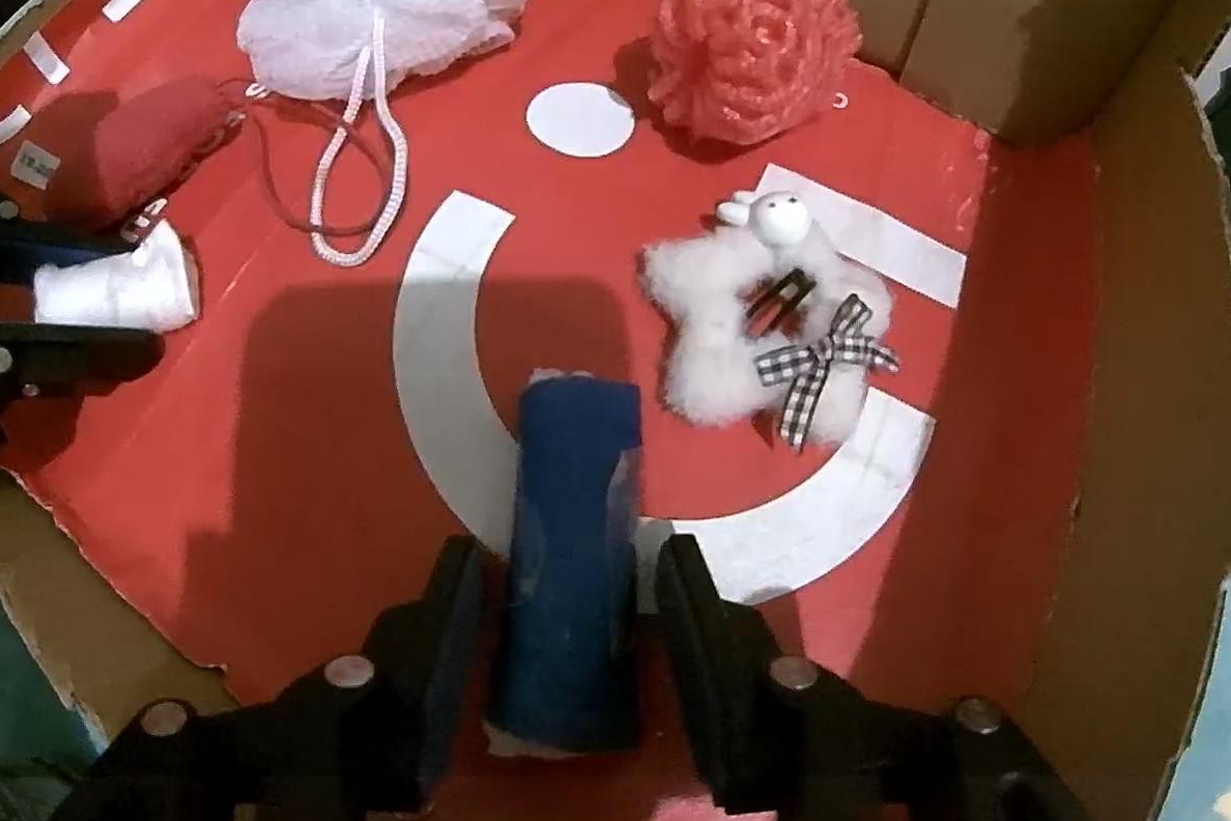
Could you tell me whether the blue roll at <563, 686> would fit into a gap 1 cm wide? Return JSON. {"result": false}
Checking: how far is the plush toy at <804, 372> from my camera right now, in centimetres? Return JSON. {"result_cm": 12.9}
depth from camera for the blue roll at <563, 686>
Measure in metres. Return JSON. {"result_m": 0.103}
